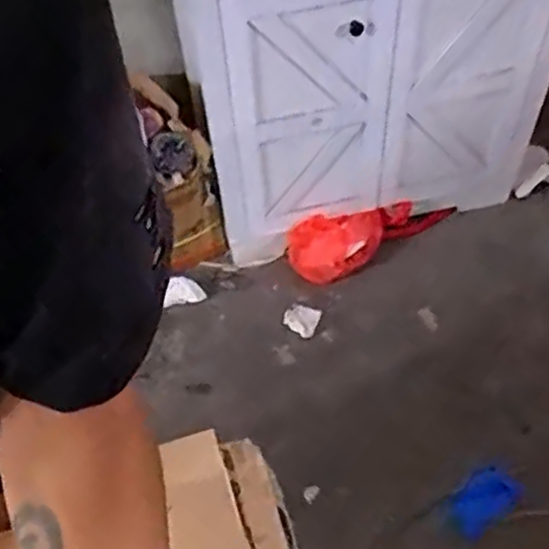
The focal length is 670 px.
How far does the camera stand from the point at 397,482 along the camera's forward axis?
1.378 metres

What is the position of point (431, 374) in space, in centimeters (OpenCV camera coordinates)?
(35.3, 22.7, 149.5)

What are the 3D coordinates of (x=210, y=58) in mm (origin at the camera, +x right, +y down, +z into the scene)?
(-113, -381, 1267)

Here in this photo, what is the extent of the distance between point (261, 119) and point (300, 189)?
0.305 metres

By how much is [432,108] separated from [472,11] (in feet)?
0.733

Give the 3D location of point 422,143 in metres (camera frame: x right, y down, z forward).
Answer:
(0.320, -0.277, 1.497)

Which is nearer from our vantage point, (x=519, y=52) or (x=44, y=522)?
(x=44, y=522)

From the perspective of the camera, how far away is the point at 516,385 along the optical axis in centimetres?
146.2

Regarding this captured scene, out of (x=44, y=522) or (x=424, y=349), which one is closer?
(x=44, y=522)

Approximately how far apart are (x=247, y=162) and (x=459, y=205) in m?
0.536

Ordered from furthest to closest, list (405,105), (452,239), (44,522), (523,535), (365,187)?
(452,239), (365,187), (405,105), (523,535), (44,522)

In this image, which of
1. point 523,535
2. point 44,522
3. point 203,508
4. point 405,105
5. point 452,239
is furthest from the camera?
point 452,239

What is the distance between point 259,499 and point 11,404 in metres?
0.214

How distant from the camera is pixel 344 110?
1.394 metres

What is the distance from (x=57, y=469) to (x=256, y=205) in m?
1.208

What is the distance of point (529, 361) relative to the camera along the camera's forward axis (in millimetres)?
1509

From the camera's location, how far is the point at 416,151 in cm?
151.7

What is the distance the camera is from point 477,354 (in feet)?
5.026

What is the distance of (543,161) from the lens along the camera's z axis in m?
1.674

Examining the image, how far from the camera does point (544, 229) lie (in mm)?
1725

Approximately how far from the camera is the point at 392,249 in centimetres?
170.8

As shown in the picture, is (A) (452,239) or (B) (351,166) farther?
(A) (452,239)

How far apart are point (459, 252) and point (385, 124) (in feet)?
1.436
